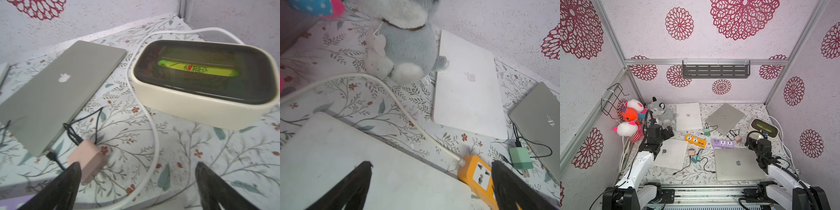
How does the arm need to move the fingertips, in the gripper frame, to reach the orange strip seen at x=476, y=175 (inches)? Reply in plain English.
The orange strip seen at x=476, y=175 is 3.0 inches to the right, 5.5 inches down and 3.3 inches forward.

